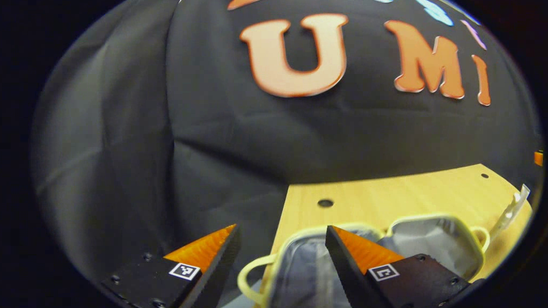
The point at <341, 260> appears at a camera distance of 9.1 centimetres.
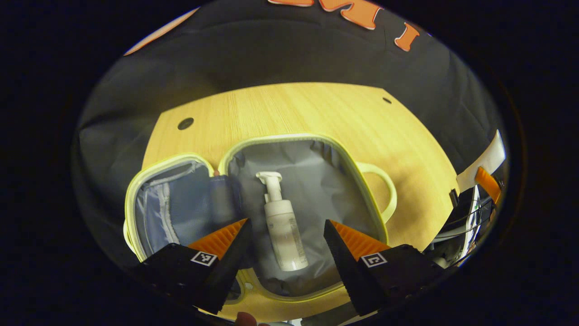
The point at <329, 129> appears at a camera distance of 33.0 centimetres.
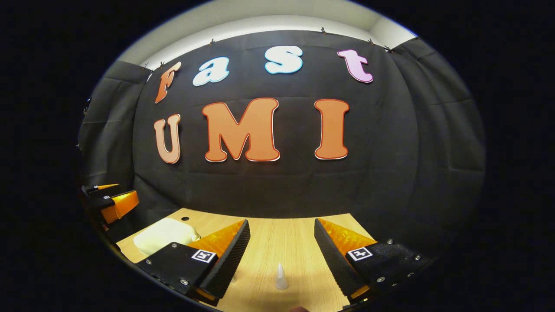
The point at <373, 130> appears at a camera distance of 54.5 centimetres.
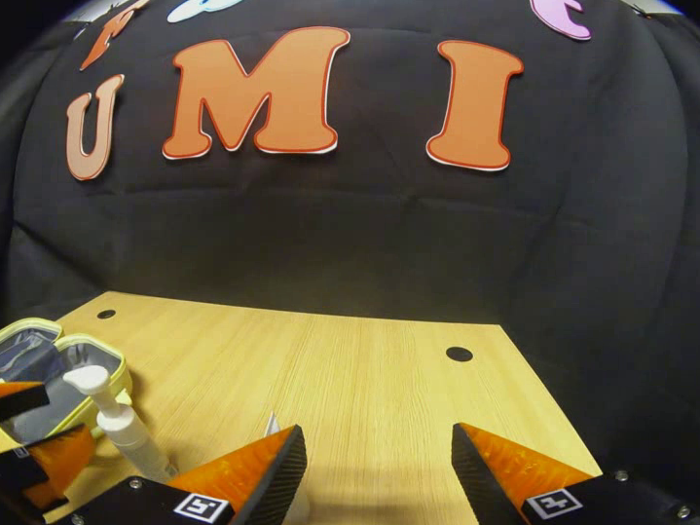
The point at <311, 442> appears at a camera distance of 32.5 centimetres.
